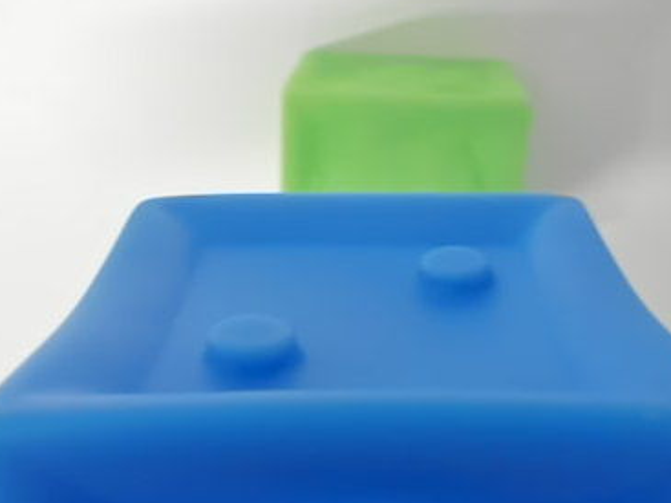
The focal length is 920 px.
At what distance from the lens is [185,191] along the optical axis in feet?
0.845

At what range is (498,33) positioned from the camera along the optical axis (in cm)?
23.8

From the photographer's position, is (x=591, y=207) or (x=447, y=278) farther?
(x=591, y=207)

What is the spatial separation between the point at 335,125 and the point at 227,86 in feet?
0.204

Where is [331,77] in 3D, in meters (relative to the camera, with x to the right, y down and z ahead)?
(-0.001, -0.041, 0.217)

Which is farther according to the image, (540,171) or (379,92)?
(540,171)

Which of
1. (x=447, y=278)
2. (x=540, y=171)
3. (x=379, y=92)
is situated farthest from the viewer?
(x=540, y=171)

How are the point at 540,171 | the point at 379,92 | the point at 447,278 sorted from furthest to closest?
1. the point at 540,171
2. the point at 379,92
3. the point at 447,278

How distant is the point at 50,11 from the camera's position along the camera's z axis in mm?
243

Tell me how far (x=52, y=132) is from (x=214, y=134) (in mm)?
44

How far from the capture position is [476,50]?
24.0cm

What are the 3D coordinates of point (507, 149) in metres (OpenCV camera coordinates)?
(0.037, -0.022, 0.196)

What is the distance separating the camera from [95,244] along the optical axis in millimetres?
265

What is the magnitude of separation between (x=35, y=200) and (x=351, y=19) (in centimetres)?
10.1

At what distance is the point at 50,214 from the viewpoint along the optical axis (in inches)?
10.35

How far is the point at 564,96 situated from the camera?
0.243 metres

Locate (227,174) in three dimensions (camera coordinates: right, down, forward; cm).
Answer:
(-3.0, -2.1, 25.5)

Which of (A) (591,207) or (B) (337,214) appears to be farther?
(A) (591,207)

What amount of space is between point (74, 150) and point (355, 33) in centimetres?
8.3

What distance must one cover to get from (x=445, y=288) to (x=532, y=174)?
0.550 feet

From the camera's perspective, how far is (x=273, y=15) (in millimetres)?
240

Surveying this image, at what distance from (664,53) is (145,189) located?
0.474ft

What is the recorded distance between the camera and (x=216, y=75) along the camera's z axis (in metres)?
0.246
